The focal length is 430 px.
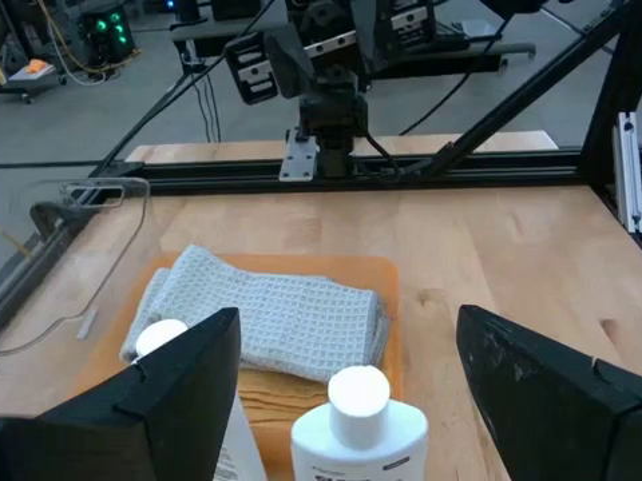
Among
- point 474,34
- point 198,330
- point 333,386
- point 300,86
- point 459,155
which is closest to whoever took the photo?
point 198,330

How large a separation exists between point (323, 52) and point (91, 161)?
8.830 ft

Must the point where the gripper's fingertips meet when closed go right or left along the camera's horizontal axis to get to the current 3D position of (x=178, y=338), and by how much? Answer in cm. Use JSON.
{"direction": "left", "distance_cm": 3.5}

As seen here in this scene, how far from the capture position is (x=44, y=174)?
254.7 cm

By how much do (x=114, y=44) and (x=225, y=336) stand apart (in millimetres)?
4797

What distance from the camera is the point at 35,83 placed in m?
3.613

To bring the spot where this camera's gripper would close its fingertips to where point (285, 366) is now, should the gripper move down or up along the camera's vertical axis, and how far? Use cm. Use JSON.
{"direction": "down", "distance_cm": 7.7}

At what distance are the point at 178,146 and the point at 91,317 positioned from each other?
417 mm

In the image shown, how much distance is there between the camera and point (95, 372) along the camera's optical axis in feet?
1.259

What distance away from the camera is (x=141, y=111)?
323.7cm

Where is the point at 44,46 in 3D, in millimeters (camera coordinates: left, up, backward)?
(2551, 1797, -3888)

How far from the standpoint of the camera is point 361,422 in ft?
0.582

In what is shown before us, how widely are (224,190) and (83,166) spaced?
7.804 ft

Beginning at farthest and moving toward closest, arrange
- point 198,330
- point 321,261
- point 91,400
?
point 321,261, point 198,330, point 91,400

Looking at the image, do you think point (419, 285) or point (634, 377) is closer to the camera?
point (634, 377)

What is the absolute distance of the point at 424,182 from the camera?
2.053 ft

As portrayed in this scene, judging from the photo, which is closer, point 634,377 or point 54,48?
point 634,377

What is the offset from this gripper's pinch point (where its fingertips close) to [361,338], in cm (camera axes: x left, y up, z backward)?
(-2.5, -5.7, -23.0)

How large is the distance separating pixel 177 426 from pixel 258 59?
14.62 inches

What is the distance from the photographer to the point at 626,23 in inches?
19.46

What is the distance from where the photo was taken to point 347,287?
375mm

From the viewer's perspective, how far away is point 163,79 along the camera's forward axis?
3813mm

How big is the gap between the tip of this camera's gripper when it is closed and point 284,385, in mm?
263

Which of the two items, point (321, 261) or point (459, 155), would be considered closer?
point (321, 261)

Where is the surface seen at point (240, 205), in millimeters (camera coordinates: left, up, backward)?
(118, 51, -627)

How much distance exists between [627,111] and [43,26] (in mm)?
4703

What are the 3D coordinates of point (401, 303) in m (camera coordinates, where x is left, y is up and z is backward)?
(-0.085, -0.067, -0.461)
